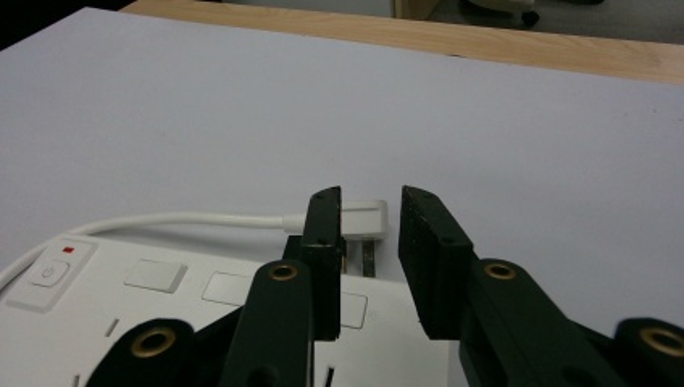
distance camera to the point at (97, 224) (centimetres) = 21.7
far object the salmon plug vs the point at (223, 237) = No salmon plug visible.
